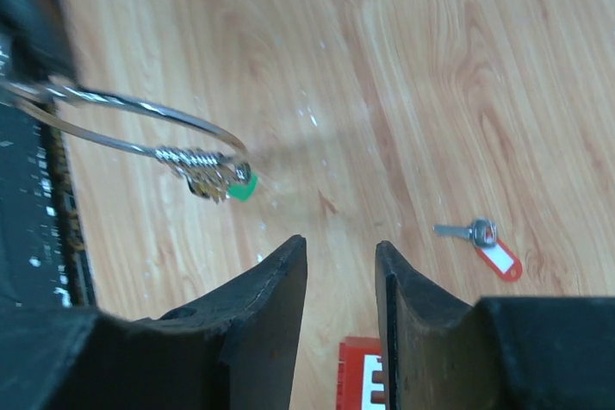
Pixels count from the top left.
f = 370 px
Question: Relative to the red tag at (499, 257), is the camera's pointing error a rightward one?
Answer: no

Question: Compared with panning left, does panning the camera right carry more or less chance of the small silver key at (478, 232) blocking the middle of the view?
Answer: more

